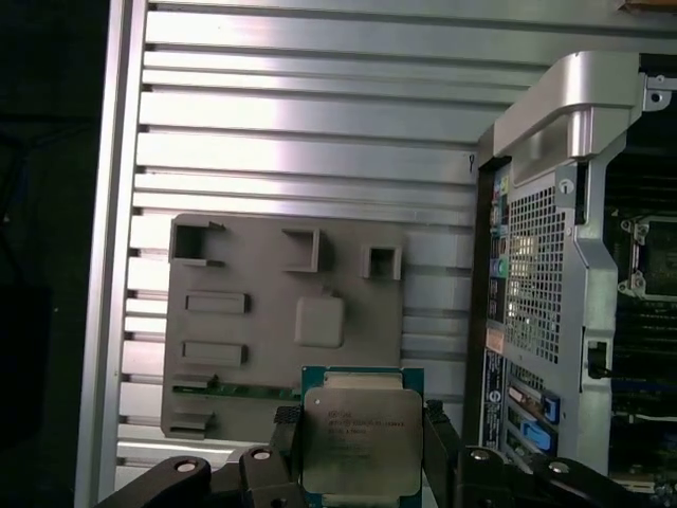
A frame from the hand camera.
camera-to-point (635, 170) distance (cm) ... 37
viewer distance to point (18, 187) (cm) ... 123
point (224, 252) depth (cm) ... 39
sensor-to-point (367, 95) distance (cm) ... 40
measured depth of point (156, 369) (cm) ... 40
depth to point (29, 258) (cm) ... 124
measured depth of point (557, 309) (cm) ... 25
